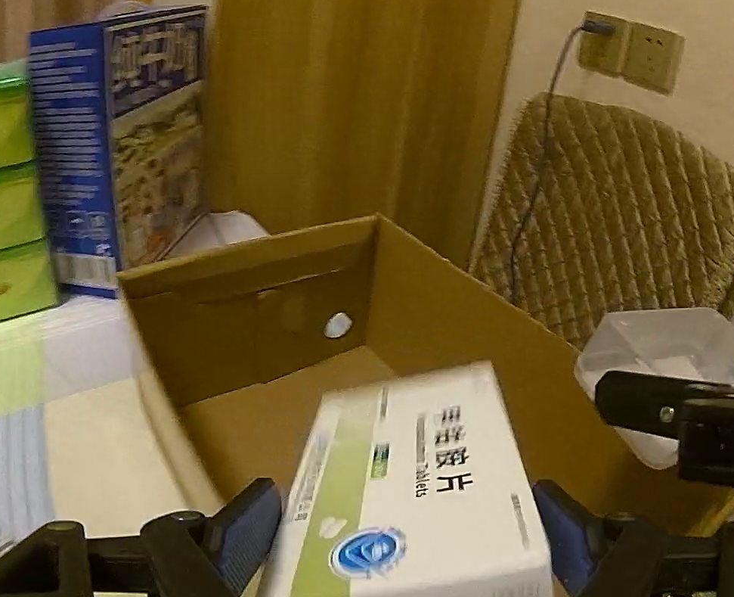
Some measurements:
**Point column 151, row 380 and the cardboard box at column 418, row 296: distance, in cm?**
21.9 cm

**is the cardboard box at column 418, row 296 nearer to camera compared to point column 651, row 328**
no

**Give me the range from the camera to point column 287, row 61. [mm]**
692 mm

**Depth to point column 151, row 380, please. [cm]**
28.3 cm

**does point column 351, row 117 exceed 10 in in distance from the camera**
yes

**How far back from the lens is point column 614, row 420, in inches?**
6.7 in

